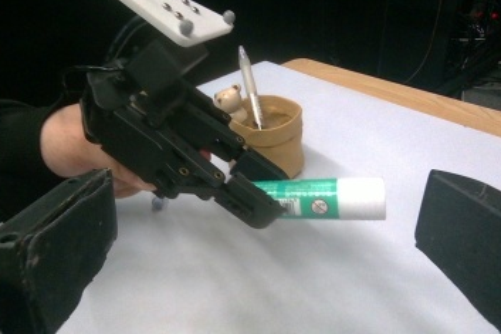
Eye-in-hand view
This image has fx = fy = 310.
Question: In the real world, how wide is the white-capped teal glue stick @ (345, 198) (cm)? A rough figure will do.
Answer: 2 cm.

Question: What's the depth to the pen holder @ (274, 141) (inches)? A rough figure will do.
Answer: 11 in.

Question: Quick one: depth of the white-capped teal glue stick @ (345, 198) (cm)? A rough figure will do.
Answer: 18 cm.

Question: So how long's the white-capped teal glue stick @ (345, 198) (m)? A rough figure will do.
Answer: 0.06 m.

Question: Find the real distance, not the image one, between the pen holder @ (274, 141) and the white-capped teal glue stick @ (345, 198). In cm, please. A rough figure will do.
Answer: 12 cm.

